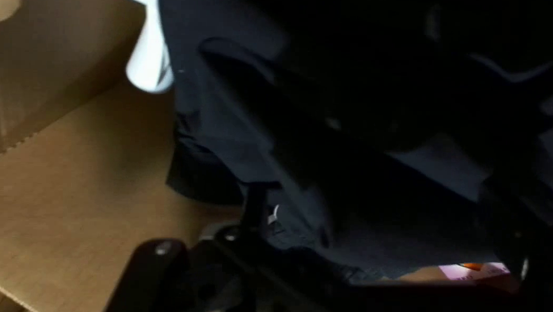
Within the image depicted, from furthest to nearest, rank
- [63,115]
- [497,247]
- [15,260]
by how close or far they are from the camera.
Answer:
[63,115] → [15,260] → [497,247]

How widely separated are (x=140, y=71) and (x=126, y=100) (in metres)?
0.050

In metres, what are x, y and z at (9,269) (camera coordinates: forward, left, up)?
(0.213, 0.140, -0.060)

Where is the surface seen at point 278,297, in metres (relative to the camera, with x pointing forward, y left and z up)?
(0.088, -0.001, -0.032)

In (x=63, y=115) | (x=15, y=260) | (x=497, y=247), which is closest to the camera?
(x=497, y=247)

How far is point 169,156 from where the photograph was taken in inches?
11.53

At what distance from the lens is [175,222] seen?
261 millimetres

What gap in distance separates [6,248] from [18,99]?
91 mm

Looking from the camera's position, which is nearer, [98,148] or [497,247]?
[497,247]

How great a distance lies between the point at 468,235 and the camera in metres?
0.157

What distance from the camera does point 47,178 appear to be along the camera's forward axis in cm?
25.3

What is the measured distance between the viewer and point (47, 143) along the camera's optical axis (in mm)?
269

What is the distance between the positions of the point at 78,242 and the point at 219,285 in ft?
0.501

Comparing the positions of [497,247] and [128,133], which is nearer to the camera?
[497,247]

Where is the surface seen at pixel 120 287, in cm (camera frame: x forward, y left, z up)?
(9.6, 3.8, -3.2)

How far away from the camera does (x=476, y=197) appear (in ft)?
0.503

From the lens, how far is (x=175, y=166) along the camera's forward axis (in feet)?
0.903

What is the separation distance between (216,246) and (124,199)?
0.547 ft

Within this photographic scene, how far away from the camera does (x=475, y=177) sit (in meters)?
0.150

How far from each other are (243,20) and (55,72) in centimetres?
17.0

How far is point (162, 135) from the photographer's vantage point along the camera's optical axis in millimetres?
304
